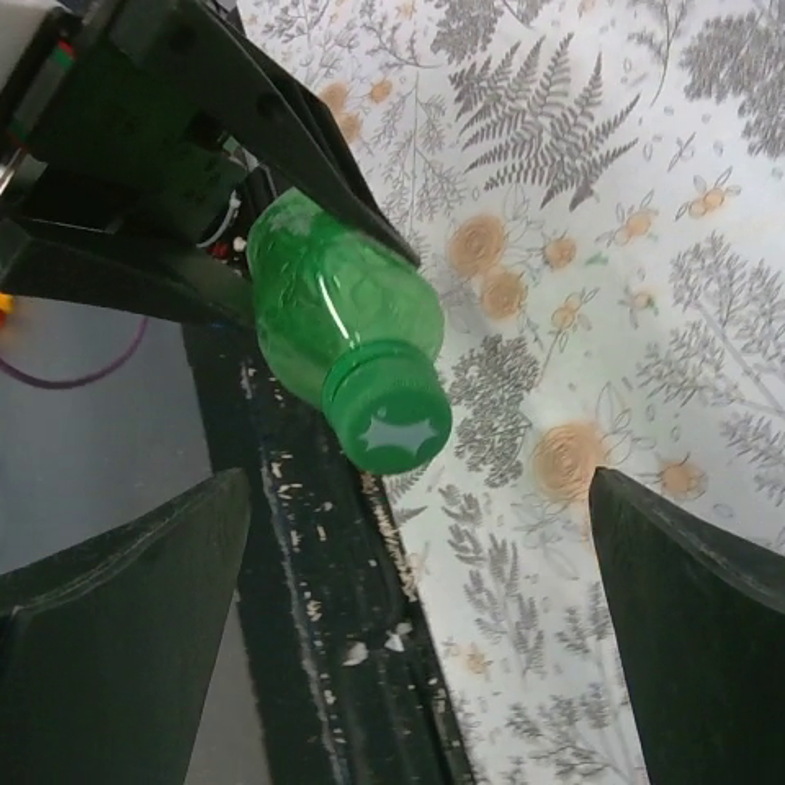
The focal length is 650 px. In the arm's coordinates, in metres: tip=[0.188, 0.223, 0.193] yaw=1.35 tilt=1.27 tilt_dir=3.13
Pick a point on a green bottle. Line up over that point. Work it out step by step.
Green bottle: pixel (350, 322)
Spot straight below the gripper: (647, 550)
Gap right in the image ≈ -0.025 m
Gap up in the image ≈ 0.048 m
Image right, in the arm's axes = (cos(yaw), sin(yaw)) = (cos(1.35), sin(1.35)) = (0.219, 0.976)
Image up, in the arm's axes = (-sin(yaw), cos(yaw)) = (-0.976, 0.219)
Move = gap right × image right + gap up × image up = -0.025 × (0.219, 0.976) + 0.048 × (-0.976, 0.219) = (-0.052, -0.014) m
New position = tip + move = (0.188, 0.223) + (-0.052, -0.014) = (0.136, 0.209) m
Length of the move = √((-0.052)² + (-0.014)²) = 0.054 m
Lined up before the move (within 0.02 m)? 0.054 ≥ 0.02, so no
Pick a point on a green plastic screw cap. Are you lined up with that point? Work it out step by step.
Green plastic screw cap: pixel (386, 409)
Spot straight below the gripper: (647, 550)
Gap right in the image ≈ -0.007 m
Gap up in the image ≈ 0.018 m
Image right, in the arm's axes = (cos(yaw), sin(yaw)) = (cos(1.35), sin(1.35)) = (0.219, 0.976)
Image up, in the arm's axes = (-sin(yaw), cos(yaw)) = (-0.976, 0.219)
Move = gap right × image right + gap up × image up = -0.007 × (0.219, 0.976) + 0.018 × (-0.976, 0.219) = (-0.019, -0.003) m
New position = tip + move = (0.188, 0.223) + (-0.019, -0.003) = (0.169, 0.220) m
Length of the move = √((-0.019)² + (-0.003)²) = 0.019 m
Lined up (within 0.02 m)? 0.019 < 0.02, so yes
